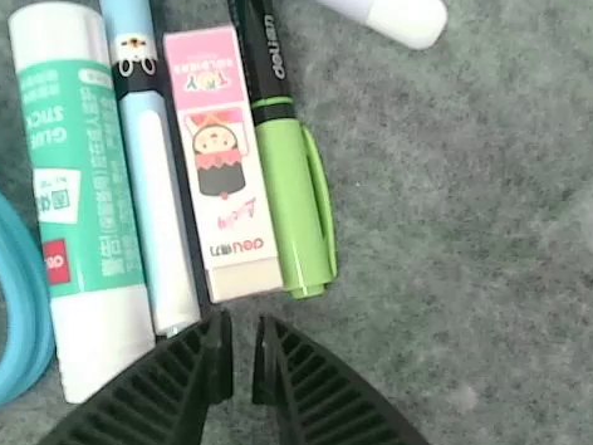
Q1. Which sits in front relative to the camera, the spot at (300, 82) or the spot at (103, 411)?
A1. spot at (103, 411)

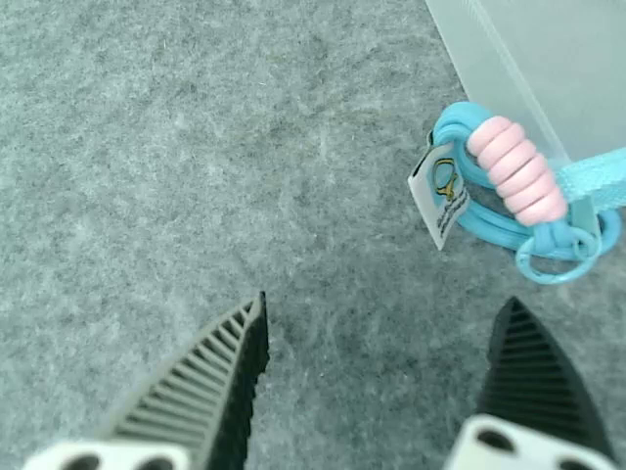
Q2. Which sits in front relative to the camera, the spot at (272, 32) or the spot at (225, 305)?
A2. spot at (225, 305)

